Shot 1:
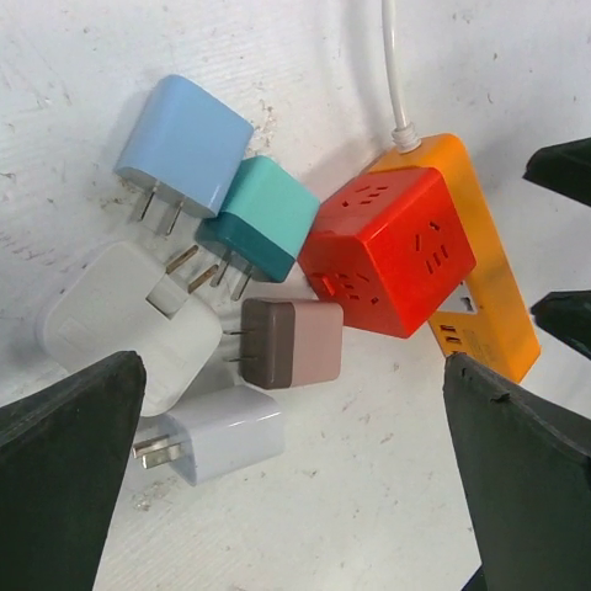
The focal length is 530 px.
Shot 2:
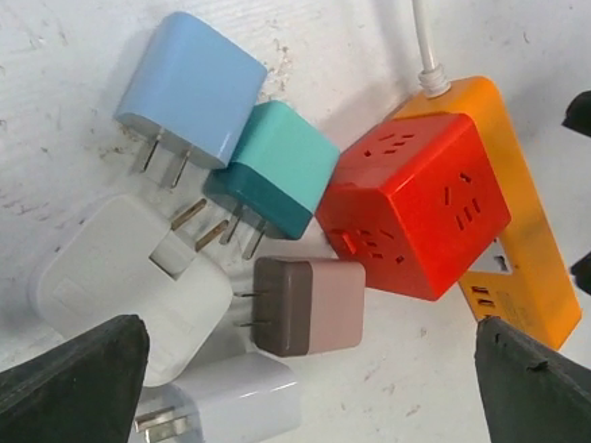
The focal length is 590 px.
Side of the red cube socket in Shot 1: right.
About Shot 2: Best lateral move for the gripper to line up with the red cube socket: right.
